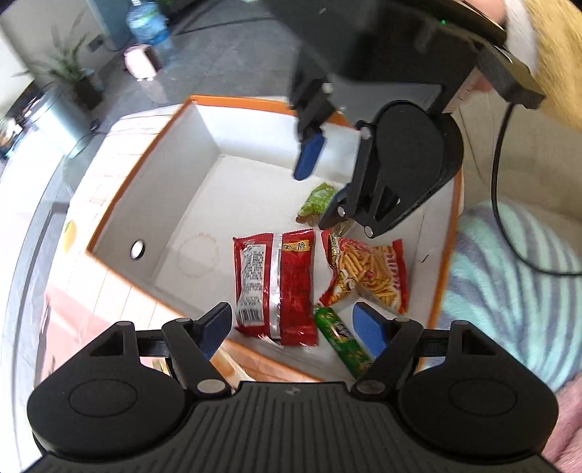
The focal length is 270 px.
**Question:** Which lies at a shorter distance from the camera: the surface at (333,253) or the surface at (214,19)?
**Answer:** Looks like the surface at (333,253).

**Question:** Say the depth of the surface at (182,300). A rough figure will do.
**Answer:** 0.28 m or so.

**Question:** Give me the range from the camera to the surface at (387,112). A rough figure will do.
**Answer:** I'd estimate 0.10 m.

